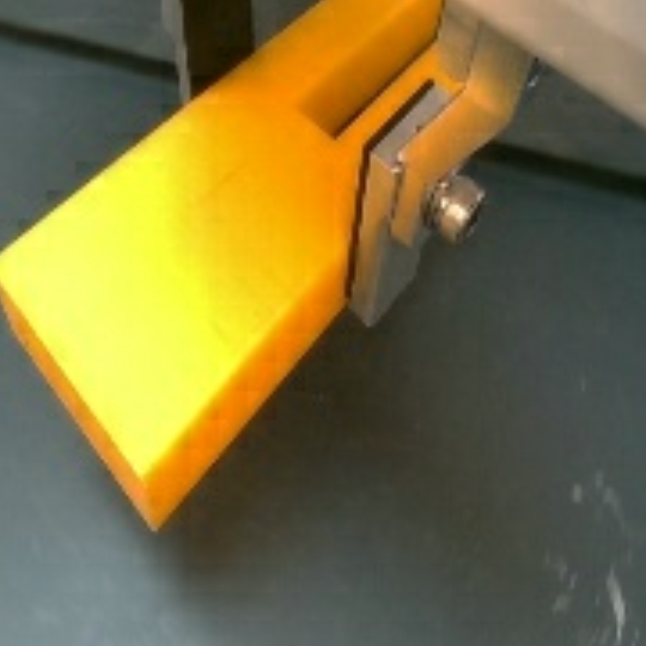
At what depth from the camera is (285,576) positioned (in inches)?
6.26

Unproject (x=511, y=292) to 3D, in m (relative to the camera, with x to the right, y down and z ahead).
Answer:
(0.069, -0.009, 0.214)

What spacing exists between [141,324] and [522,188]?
179 millimetres

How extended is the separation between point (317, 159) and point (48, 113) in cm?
14.8

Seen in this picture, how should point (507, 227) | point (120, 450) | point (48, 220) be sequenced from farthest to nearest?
1. point (507, 227)
2. point (48, 220)
3. point (120, 450)

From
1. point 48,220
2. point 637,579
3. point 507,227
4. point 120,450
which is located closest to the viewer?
point 120,450

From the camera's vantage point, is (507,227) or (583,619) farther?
(507,227)

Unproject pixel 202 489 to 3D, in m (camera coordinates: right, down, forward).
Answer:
(-0.036, 0.038, 0.166)

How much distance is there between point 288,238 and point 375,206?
0.074 feet

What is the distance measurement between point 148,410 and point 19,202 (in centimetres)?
13.6

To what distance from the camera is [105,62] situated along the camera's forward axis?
0.24m

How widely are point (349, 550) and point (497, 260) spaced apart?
10.6 cm

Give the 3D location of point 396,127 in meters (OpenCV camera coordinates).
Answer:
(0.014, -0.029, 0.113)

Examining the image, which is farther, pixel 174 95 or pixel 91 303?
pixel 174 95

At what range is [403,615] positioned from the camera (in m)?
0.16

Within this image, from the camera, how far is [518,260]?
22.2 cm

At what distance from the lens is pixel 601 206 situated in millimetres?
241

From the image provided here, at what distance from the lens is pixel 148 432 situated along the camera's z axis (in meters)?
0.10

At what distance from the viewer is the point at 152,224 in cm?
12.6

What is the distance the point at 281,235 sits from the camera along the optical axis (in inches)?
5.11

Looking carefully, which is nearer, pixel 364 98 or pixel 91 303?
pixel 91 303

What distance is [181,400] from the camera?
10.8 cm

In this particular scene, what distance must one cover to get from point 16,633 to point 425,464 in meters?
0.12
